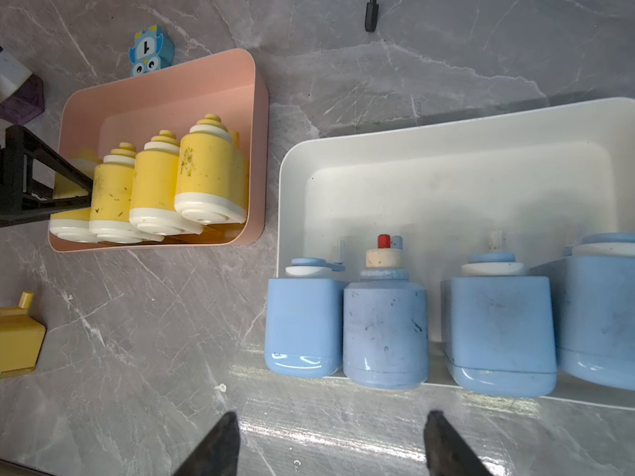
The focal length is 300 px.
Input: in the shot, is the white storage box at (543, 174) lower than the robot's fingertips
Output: no
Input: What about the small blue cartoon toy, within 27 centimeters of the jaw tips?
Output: no
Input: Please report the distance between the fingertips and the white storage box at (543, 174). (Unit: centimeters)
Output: approx 25.1 centimeters
